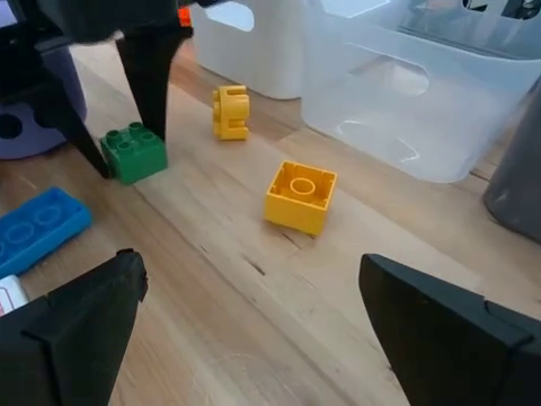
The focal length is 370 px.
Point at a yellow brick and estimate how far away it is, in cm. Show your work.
Position in the image: (301, 196)
Edges: (268, 188), (328, 205)
Apparent span = √((328 - 268)² + (205 - 188)²) = 62 px
Actual span ≈ 3.2 cm
Distance from the camera = focal length · actual span / apparent span = 370 · 3.2 / 62 = 19.1 cm
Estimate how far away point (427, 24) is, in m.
0.343
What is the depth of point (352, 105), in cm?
24.0
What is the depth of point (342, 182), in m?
0.233
